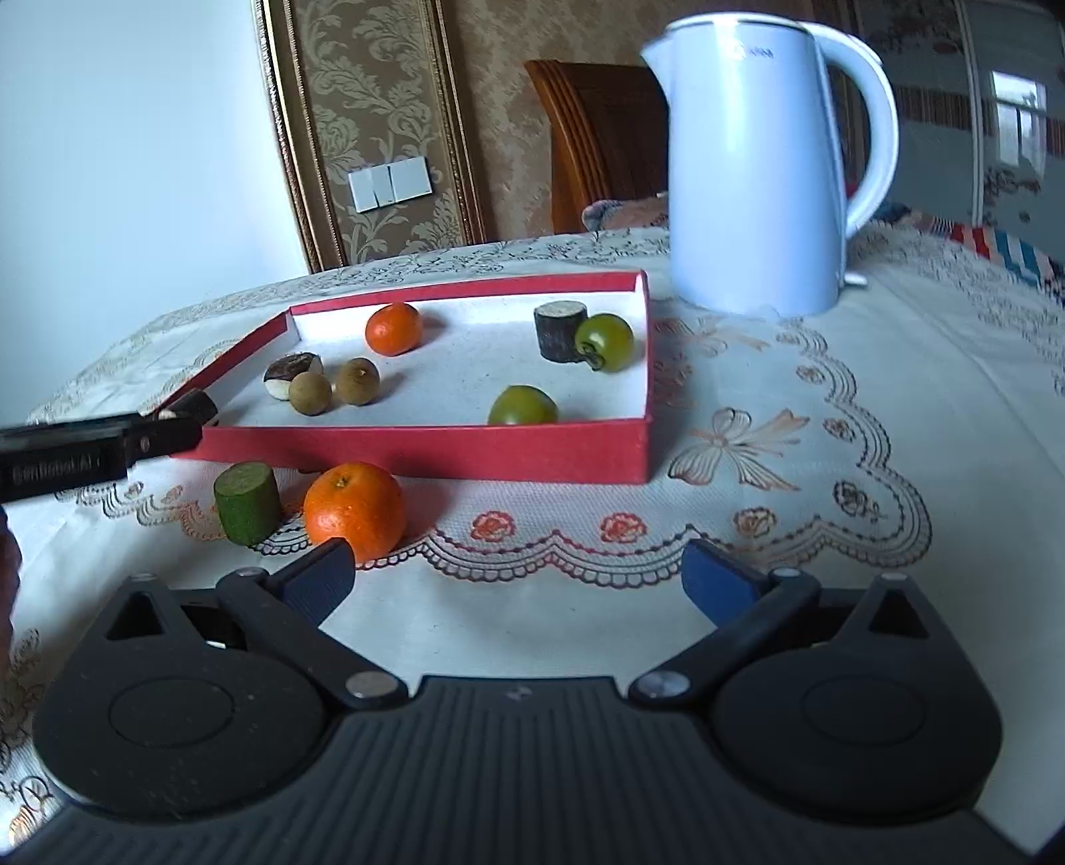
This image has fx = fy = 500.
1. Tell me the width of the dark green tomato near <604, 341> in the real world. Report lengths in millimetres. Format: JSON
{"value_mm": 32}
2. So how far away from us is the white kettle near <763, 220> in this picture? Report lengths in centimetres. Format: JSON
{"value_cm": 30.5}
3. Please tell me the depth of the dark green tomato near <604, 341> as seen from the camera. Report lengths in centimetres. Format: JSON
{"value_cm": 27.4}
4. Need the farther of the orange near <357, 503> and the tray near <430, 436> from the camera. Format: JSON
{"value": "tray"}
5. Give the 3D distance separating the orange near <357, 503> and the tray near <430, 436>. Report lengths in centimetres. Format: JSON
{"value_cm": 4.6}
